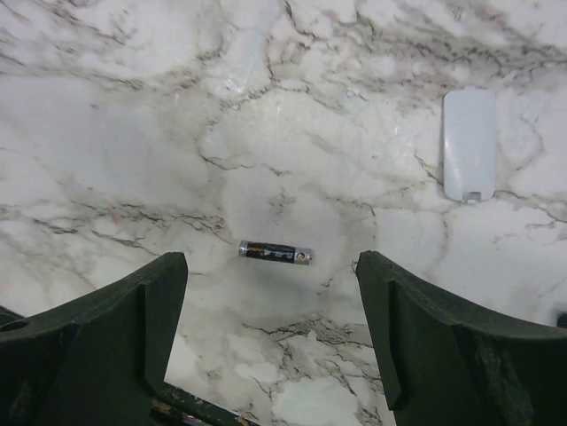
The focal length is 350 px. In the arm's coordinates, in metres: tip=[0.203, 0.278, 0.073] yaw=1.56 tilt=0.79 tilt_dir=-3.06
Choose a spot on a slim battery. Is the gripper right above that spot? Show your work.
Slim battery: pixel (254, 250)
Going straight down, the gripper lands at: (285, 238)
Gap right in the picture: about -0.017 m
Gap up in the picture: about -0.006 m
Picture right, in the arm's axes = (cos(yaw), sin(yaw)) = (cos(1.56), sin(1.56)) = (0.011, 1.000)
Picture up, in the arm's axes = (-sin(yaw), cos(yaw)) = (-1.000, 0.011)
Move = gap right * picture right + gap up * picture up = -0.017 * (0.011, 1.000) + (-0.006) * (-1.000, 0.011) = (0.006, -0.017) m
Goal = tip + move = (0.203, 0.278) + (0.006, -0.017) = (0.209, 0.261) m
Length of the move = sqrt(0.006^2 + (-0.017)^2) = 0.018 m
Lined up (within 0.02 m)? 0.018 < 0.02, so yes
